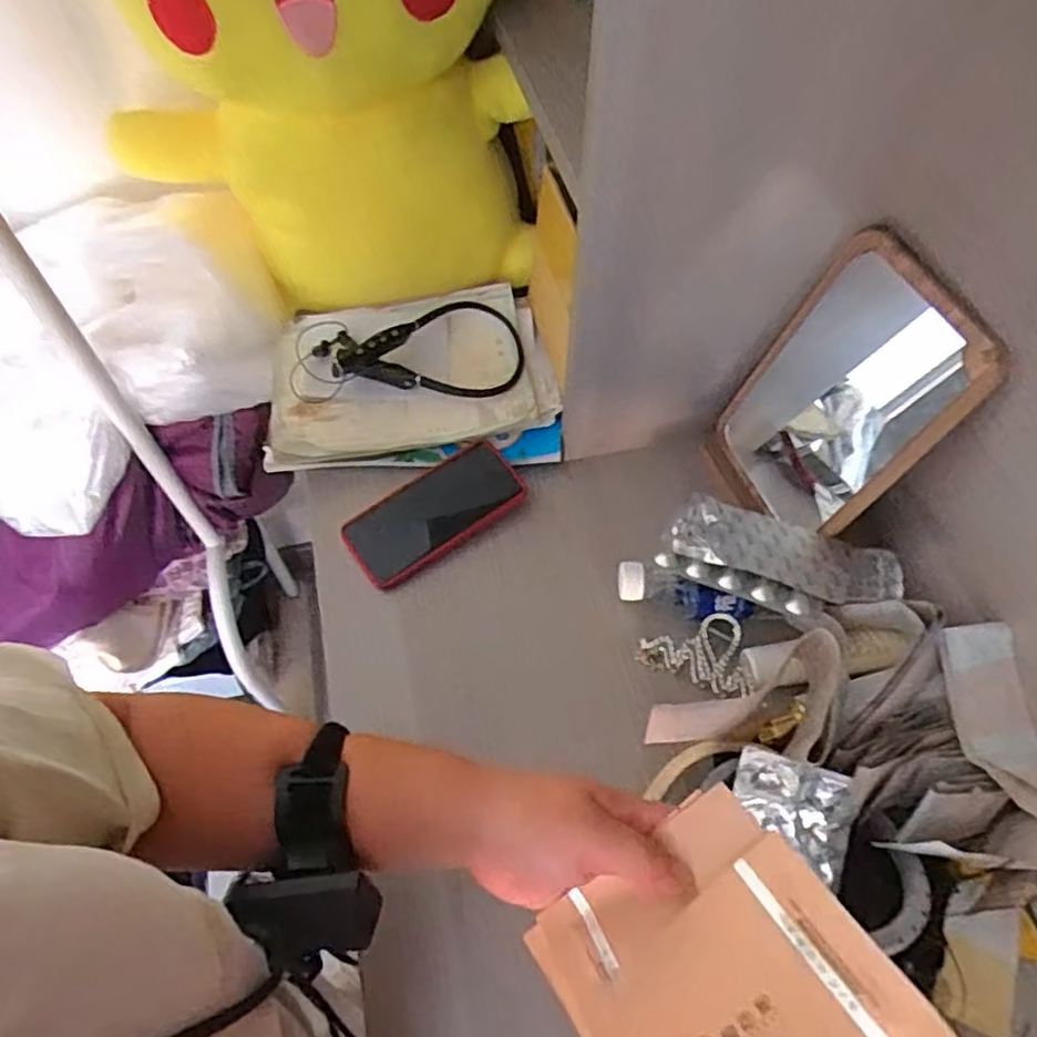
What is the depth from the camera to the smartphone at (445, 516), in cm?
65.7
